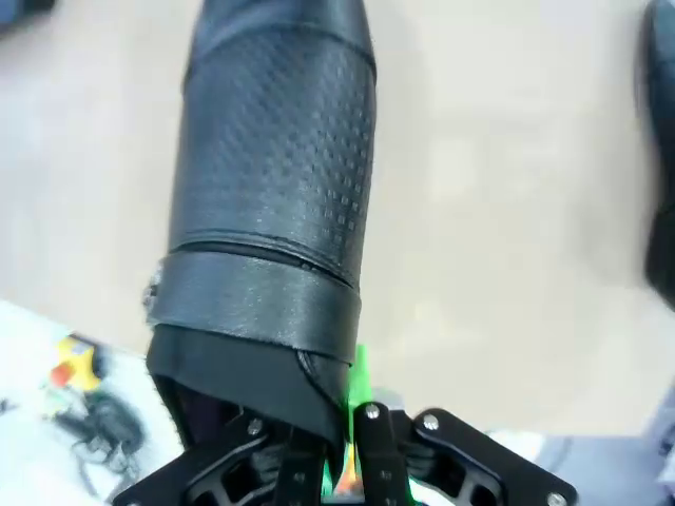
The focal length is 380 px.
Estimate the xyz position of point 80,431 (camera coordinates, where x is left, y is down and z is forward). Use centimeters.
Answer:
(55.3, 36.9, 63.4)

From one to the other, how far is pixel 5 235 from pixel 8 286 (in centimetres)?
7.9

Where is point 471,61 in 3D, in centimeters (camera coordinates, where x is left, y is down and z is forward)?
(-10.1, -14.9, 24.9)

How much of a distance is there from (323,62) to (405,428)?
111mm

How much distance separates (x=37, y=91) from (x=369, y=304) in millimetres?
433

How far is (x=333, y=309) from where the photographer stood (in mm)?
104

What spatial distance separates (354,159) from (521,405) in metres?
0.330

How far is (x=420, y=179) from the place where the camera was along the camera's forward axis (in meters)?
0.283

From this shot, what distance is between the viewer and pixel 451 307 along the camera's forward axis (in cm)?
31.1

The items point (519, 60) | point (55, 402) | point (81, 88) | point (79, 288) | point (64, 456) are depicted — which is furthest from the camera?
point (64, 456)

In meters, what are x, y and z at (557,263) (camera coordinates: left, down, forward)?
(-0.183, 0.002, 0.284)

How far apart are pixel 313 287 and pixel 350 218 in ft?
0.080

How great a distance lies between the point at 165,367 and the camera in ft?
0.312

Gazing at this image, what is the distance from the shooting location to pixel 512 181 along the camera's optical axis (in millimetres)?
271

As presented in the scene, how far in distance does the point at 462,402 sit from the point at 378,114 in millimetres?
270

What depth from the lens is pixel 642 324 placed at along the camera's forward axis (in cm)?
28.5

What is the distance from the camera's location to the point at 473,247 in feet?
0.959

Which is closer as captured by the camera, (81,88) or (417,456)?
(417,456)

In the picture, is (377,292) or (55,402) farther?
(55,402)

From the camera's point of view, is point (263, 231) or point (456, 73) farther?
point (456, 73)

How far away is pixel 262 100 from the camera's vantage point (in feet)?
0.338

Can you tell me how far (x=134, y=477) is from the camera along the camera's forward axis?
64.7 cm

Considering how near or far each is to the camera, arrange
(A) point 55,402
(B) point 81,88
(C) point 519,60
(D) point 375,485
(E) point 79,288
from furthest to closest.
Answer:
(A) point 55,402, (E) point 79,288, (B) point 81,88, (C) point 519,60, (D) point 375,485
